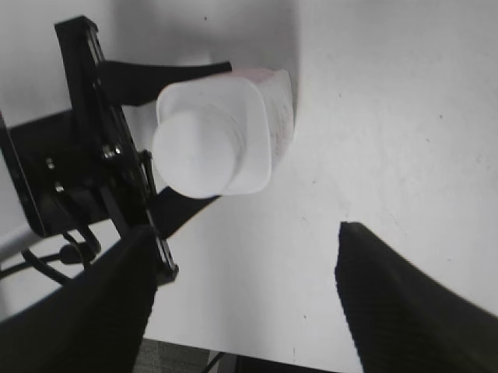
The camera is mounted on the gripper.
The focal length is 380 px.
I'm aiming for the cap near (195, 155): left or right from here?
left
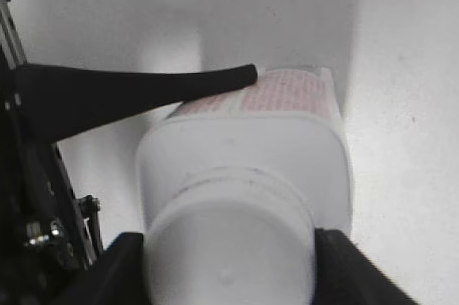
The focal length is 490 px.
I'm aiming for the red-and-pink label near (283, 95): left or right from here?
right
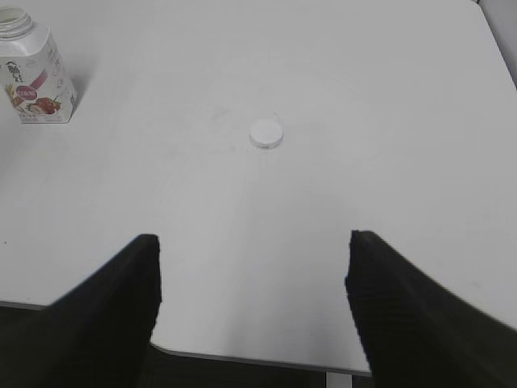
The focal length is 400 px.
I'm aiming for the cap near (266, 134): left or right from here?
right
